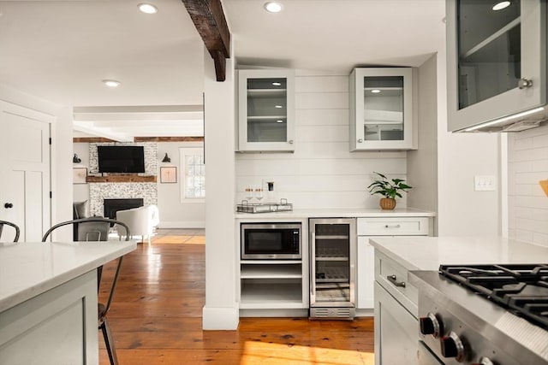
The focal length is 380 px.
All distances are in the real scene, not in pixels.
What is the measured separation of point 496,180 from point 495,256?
6.82 feet

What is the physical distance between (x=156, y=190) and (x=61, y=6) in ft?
27.1

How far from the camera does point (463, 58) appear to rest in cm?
141

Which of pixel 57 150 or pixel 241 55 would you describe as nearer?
pixel 241 55

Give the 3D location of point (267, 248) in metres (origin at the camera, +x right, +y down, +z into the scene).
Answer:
(-0.05, 0.56, 3.20)

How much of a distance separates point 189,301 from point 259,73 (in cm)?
232

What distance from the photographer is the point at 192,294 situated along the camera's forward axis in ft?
13.1

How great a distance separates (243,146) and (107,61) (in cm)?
162

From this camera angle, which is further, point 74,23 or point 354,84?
point 354,84

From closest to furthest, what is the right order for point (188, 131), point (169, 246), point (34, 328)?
point (34, 328) → point (169, 246) → point (188, 131)

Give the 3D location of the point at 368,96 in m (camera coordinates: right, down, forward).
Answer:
(0.88, -0.80, 3.51)

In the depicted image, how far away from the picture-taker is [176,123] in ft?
26.9

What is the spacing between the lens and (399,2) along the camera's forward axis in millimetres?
2420

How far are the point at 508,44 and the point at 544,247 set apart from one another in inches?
34.4

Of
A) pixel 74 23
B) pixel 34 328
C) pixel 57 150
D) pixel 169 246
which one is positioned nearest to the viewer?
pixel 34 328

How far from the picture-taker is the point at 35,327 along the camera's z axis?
3.43 feet

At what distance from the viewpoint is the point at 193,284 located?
440cm

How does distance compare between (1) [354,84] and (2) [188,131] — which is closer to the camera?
(1) [354,84]

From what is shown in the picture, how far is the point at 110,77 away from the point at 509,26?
406 centimetres

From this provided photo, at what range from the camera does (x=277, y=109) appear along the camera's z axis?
3475 millimetres

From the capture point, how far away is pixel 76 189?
1036 centimetres

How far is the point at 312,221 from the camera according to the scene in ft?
10.4

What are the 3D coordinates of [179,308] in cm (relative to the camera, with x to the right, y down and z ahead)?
(-89, 119, 356)
